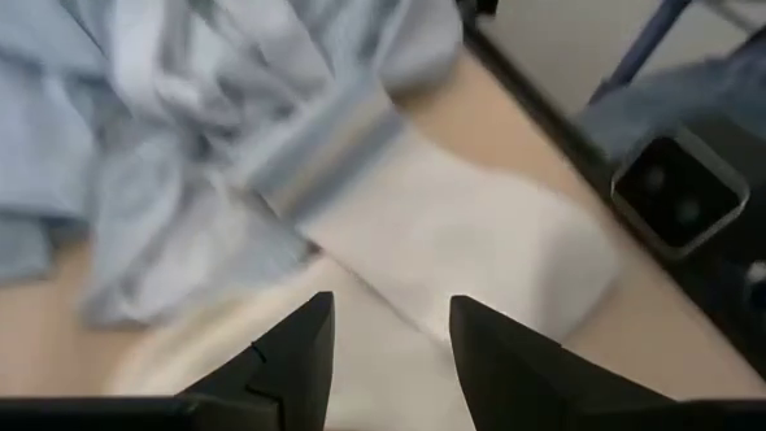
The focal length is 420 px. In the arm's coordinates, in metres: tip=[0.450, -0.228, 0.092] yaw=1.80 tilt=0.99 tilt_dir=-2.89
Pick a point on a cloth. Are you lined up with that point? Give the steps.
Cloth: at (130, 96)
Going straight down, the gripper lands at: (385, 392)
Error right in the image ≈ -0.138 m
Error up in the image ≈ 0.154 m
Image right, in the arm's axes = (cos(yaw), sin(yaw)) = (cos(1.80), sin(1.80)) = (-0.227, 0.974)
Image up, in the arm's axes = (-sin(yaw), cos(yaw)) = (-0.974, -0.227)
Move = error right × image right + error up × image up = -0.138 × (-0.227, 0.974) + 0.154 × (-0.974, -0.227) = (-0.119, -0.169) m
Target = tip + move = (0.450, -0.228) + (-0.119, -0.169) = (0.331, -0.397) m
Length of the move = √((-0.119)² + (-0.169)²) = 0.207 m
Lined up (within 0.02 m)? 0.207 ≥ 0.02, so no
